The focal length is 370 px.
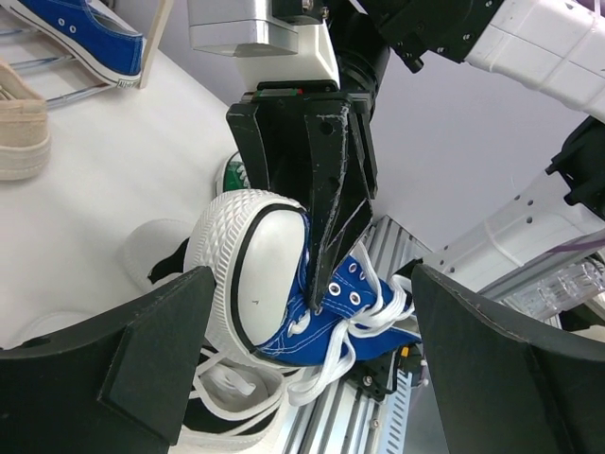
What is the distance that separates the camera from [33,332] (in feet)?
0.998

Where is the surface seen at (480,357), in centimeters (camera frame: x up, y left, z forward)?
(-3.1, -4.1, 8.7)

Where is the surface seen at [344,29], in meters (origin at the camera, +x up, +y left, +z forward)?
(0.138, -0.026, 0.256)

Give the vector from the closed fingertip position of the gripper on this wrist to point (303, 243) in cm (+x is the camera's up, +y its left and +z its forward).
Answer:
(1.1, 0.3, 4.7)

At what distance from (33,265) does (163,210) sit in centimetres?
16.2

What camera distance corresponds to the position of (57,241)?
1.292 feet

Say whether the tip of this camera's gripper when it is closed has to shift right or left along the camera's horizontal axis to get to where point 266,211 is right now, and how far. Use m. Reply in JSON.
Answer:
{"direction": "left", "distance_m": 0.020}

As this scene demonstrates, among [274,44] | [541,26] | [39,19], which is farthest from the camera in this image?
[39,19]

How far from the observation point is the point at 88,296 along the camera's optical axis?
1.246 ft

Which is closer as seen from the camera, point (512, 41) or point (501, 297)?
point (512, 41)

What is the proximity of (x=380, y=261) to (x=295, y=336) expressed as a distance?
0.516m

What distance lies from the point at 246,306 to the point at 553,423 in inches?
4.83

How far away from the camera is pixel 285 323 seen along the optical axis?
203mm

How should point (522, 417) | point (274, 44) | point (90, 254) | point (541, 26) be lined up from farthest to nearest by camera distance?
point (90, 254)
point (541, 26)
point (274, 44)
point (522, 417)

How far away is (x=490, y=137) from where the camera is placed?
65.4 centimetres

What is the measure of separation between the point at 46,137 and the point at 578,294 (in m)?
0.989

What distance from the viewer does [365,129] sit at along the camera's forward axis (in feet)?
0.716

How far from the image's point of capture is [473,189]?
2.360 ft

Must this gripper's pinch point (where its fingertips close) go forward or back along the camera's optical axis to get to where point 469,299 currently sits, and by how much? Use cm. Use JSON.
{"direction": "back", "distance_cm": 4.6}

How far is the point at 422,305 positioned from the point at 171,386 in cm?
8.8

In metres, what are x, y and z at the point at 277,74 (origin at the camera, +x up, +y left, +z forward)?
(0.084, 0.016, 0.201)

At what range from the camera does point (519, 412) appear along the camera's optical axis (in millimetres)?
71

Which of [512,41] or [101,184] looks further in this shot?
[101,184]

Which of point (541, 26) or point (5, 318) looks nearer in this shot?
point (541, 26)

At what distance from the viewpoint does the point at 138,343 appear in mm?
88

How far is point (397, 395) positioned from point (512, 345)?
1.696 ft

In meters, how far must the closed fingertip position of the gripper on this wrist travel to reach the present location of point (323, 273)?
0.083
